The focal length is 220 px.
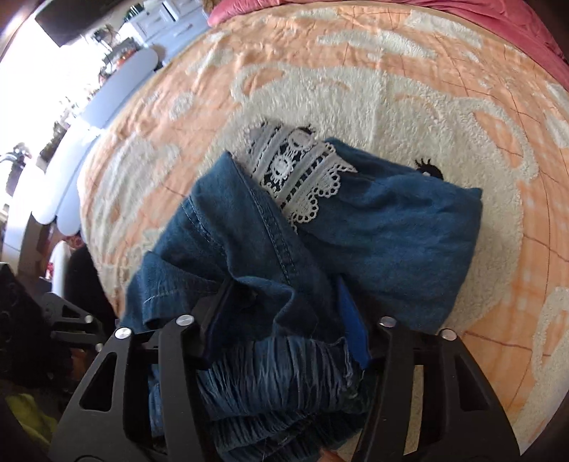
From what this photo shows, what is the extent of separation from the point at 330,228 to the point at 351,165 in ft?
0.143

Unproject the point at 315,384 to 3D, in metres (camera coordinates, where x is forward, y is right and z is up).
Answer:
(0.074, 0.013, -0.066)

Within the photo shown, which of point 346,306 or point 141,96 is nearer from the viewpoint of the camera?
point 346,306

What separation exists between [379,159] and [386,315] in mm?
97

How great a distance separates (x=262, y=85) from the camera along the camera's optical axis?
229 millimetres

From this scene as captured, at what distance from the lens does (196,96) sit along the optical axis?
0.919 feet

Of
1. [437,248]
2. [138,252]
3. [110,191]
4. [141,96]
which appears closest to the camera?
[437,248]

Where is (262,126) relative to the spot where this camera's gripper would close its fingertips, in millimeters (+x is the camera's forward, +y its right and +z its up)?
(1, -15, 101)

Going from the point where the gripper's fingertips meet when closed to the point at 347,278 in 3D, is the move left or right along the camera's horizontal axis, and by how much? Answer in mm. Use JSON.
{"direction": "right", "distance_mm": 31}

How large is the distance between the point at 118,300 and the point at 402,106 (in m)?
0.371

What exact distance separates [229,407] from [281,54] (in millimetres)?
386

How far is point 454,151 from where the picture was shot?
0.129 metres

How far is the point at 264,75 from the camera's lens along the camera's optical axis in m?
0.237

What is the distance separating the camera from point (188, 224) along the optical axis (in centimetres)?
12.5

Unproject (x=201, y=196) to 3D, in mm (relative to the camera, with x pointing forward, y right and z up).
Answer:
(129, -51, 19)

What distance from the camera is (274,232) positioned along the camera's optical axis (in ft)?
0.366

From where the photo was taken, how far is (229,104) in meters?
0.235

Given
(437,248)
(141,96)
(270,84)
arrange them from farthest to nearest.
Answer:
(141,96) > (270,84) > (437,248)

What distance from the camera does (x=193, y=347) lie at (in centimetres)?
6.4

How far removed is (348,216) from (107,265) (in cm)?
29.9

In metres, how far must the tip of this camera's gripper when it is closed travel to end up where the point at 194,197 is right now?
0.079

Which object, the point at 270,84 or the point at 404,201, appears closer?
the point at 404,201

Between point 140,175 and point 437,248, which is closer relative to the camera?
point 437,248

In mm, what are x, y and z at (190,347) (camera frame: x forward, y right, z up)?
(64, -33, -43)

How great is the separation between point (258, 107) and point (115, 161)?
0.297 meters

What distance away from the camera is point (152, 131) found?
297mm

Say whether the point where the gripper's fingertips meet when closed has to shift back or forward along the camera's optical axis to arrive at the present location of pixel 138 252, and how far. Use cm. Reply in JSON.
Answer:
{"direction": "forward", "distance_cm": 6.6}
